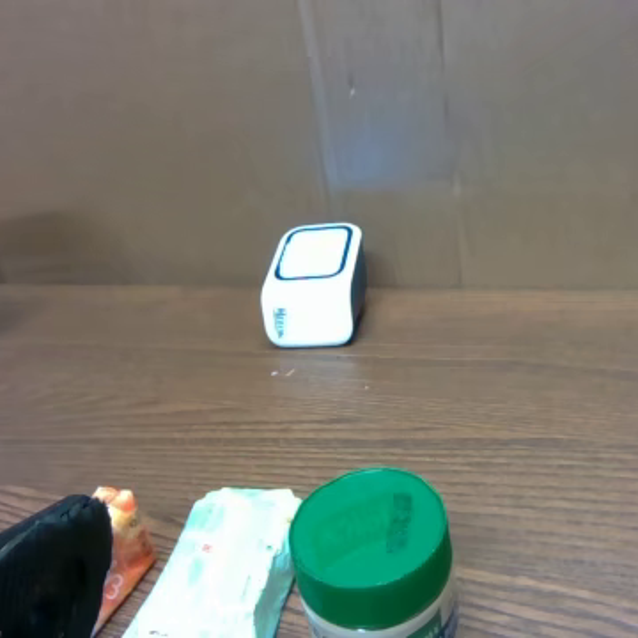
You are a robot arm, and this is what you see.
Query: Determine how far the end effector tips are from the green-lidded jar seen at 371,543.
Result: 142 mm
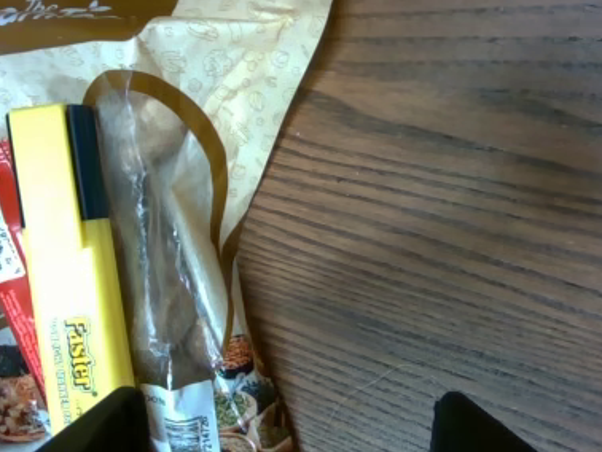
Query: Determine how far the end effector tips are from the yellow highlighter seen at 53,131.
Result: 102 mm
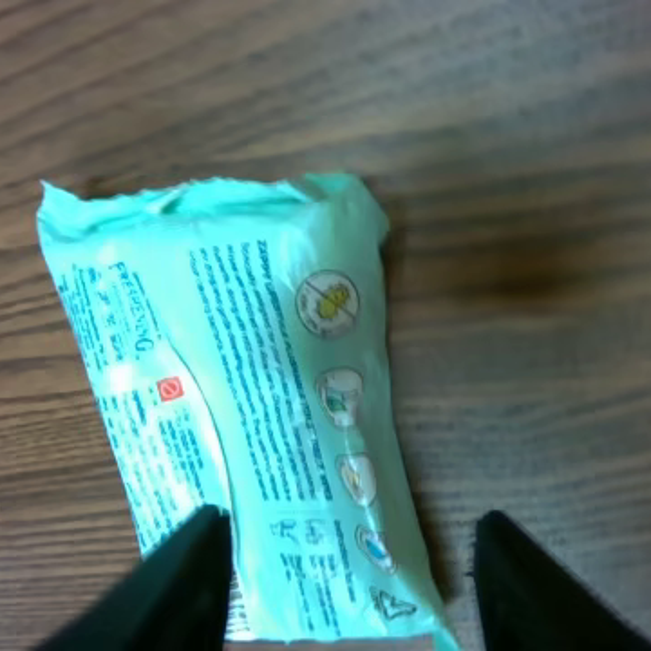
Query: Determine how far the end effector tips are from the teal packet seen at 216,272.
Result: 62 mm
